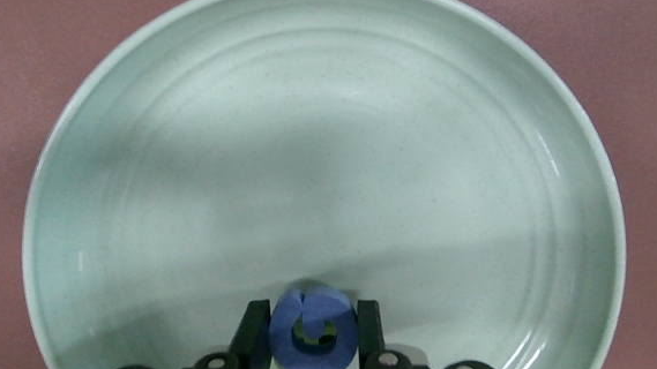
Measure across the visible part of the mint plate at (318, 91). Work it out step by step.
Real size ≈ 18.1 cm
Opposite edges: (35, 177), (620, 202)
Size in the image = sqrt((620 - 35)^2 + (202 - 177)^2) = 586 px
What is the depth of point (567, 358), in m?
0.155
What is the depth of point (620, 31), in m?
0.155
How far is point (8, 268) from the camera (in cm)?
17.1
